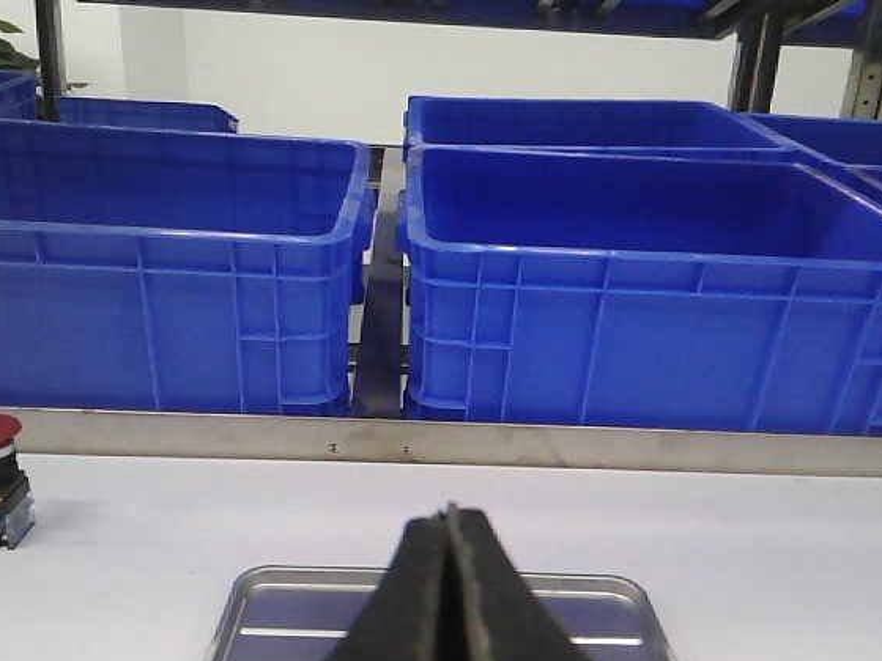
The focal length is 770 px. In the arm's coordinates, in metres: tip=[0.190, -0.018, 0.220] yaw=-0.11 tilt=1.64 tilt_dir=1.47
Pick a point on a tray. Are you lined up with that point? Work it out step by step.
Tray: at (285, 617)
Going straight down, the gripper lands: below the image
Offset right in the image ≈ -0.077 m
Offset up in the image ≈ 0.266 m
Image right, in the arm's axes = (cos(yaw), sin(yaw)) = (cos(-0.11), sin(-0.11)) = (0.994, -0.110)
Image up, in the arm's axes = (-sin(yaw), cos(yaw)) = (0.110, 0.994)
Move = offset right × image right + offset up × image up = -0.077 × (0.994, -0.110) + 0.266 × (0.110, 0.994) = (-0.047, 0.273) m
New position = tip + move = (0.190, -0.018) + (-0.047, 0.273) = (0.143, 0.255) m
Distance to move = √((-0.047)² + 0.273²) = 0.277 m
Lined up (within 0.02 m)? 0.277 ≥ 0.02, so no
